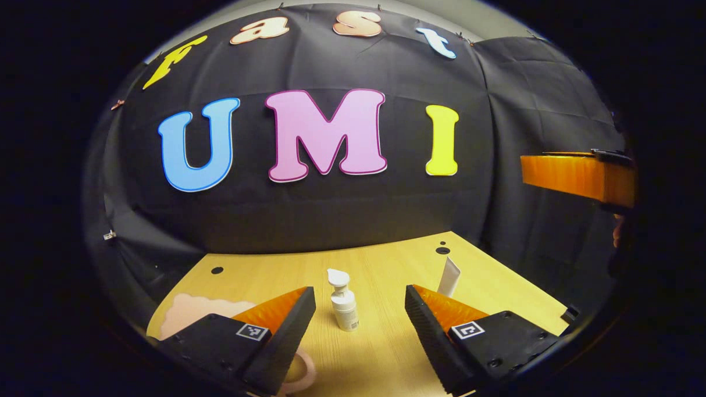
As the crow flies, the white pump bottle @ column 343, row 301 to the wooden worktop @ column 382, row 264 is 0.328m.
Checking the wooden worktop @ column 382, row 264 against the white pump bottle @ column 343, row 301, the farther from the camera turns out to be the wooden worktop.
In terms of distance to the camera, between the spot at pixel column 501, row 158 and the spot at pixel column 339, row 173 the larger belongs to the spot at pixel column 501, row 158.
